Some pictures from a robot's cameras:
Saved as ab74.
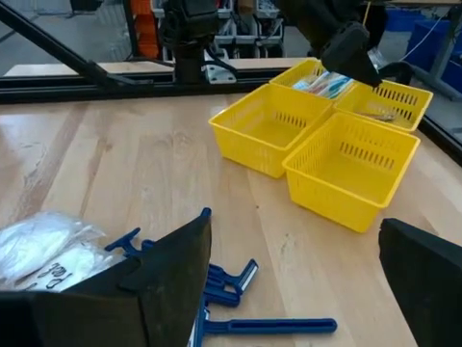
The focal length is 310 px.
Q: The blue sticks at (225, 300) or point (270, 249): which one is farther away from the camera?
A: point (270, 249)
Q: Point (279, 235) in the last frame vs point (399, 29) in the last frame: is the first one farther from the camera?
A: no
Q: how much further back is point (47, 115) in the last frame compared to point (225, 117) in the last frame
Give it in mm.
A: 112 mm
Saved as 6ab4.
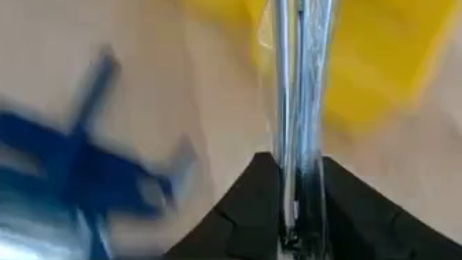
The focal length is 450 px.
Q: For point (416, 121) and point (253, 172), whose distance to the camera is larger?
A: point (416, 121)
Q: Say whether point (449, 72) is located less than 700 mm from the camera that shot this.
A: yes
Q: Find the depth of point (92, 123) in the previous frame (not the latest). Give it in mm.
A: 505 mm
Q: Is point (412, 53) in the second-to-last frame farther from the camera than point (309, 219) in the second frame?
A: yes
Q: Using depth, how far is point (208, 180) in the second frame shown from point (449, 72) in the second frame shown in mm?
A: 228 mm
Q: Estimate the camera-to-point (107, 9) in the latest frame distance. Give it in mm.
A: 312 mm
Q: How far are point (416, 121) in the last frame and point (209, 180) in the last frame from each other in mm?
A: 160 mm
